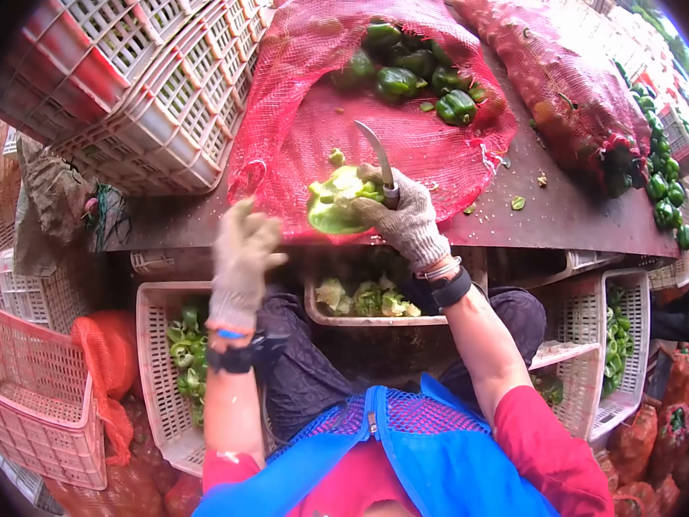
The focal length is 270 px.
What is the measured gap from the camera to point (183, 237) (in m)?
0.453

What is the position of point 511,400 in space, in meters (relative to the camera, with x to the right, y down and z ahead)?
(0.176, 0.148, 0.209)

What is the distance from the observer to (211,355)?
0.805 ft

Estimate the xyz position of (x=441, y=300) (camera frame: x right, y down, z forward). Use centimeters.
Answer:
(11.4, 4.8, 29.4)

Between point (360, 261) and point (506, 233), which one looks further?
point (360, 261)

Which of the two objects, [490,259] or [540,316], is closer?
[540,316]

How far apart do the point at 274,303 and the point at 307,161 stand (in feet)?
0.870

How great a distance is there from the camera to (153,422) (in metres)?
0.465

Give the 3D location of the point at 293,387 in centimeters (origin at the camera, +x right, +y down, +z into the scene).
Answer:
(-7.5, 18.9, 35.0)

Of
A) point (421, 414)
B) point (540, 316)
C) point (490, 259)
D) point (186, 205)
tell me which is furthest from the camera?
point (490, 259)

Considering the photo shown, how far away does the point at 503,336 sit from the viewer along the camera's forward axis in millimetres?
270

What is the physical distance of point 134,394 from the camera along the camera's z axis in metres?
0.620

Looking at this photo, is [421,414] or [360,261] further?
[360,261]

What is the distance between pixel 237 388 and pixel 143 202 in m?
0.496

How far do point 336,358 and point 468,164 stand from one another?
0.636 metres

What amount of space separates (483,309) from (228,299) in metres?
0.286

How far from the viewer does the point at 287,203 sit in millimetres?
443

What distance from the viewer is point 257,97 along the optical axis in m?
0.421

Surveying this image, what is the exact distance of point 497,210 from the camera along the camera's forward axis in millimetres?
433

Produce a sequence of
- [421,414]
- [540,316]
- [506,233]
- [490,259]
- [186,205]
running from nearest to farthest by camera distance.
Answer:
1. [421,414]
2. [540,316]
3. [506,233]
4. [186,205]
5. [490,259]

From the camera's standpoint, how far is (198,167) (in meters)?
0.399

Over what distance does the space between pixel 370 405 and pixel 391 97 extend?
1.807 feet

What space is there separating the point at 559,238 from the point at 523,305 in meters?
0.224
